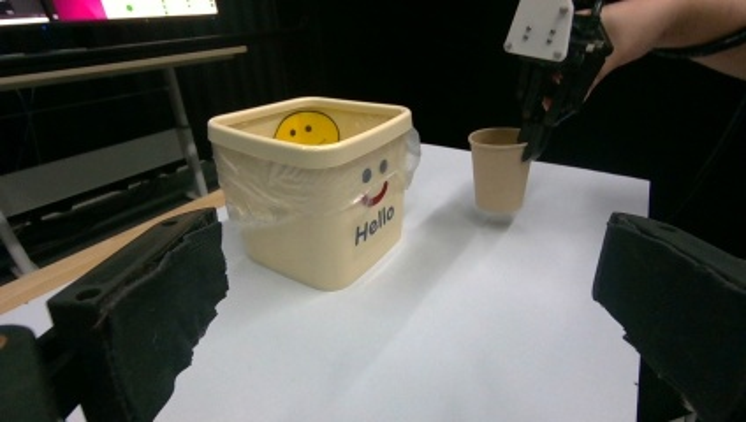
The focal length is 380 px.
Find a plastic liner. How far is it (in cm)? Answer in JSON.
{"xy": [266, 187], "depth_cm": 33.9}
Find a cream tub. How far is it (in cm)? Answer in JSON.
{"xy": [319, 201], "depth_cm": 32.3}
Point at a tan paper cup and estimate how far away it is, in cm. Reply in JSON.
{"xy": [500, 171], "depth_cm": 40.9}
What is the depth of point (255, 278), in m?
0.393
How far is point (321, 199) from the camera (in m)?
0.322
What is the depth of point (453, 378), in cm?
28.0
